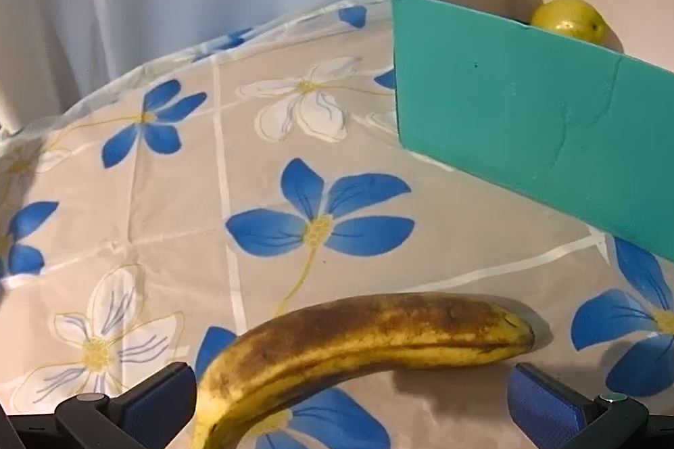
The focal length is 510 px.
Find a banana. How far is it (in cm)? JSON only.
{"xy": [286, 358], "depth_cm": 21.1}
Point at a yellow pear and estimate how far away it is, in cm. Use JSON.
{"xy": [568, 16], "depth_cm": 34.4}
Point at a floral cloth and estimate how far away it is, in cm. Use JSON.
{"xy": [241, 181], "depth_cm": 33.1}
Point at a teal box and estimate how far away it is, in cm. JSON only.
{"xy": [635, 135], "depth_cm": 21.6}
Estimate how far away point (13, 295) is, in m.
0.290
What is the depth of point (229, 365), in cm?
21.4
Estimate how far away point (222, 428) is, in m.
0.210
